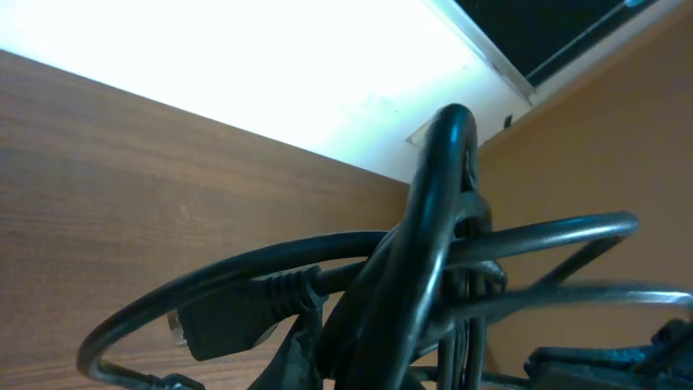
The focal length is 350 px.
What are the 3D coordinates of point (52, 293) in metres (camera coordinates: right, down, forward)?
(-0.290, 0.096, 0.342)

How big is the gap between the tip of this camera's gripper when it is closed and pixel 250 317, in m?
0.026

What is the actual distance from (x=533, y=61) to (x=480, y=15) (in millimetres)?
258

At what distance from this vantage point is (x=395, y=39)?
59.1cm

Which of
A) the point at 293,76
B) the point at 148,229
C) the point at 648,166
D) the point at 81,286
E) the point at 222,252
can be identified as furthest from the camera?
the point at 648,166

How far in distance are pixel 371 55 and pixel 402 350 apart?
1.988 ft

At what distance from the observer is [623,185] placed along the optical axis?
28.68 inches

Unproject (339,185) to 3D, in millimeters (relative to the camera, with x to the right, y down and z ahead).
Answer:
(-17, -22, 781)

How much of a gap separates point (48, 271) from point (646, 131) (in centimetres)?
101.0

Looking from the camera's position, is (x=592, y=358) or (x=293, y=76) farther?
(x=293, y=76)

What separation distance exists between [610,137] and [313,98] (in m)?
0.650

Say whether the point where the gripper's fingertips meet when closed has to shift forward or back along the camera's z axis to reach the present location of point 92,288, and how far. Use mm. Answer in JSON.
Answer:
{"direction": "forward", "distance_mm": 271}

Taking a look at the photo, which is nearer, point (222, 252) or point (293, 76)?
point (222, 252)

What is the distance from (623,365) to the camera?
6.11 inches

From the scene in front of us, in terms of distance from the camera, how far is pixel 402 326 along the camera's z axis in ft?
0.208

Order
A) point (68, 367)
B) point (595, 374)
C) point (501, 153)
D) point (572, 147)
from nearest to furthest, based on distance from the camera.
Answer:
point (595, 374) → point (68, 367) → point (572, 147) → point (501, 153)

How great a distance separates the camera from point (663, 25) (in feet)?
2.404

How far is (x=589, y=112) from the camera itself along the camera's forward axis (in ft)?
2.620

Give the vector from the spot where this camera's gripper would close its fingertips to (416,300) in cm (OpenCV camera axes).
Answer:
(1.4, -1.4, -3.0)

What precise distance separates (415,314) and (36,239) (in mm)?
443

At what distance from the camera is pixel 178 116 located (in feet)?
1.885

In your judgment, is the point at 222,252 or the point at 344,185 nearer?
the point at 222,252

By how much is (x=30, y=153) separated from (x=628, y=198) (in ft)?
3.273

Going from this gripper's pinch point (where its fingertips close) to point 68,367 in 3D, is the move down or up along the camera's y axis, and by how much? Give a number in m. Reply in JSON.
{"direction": "down", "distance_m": 0.125}

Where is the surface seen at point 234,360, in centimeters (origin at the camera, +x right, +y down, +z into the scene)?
(-13.7, 20.0, 42.4)

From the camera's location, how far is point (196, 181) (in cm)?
53.0

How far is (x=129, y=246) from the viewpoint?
0.414 metres
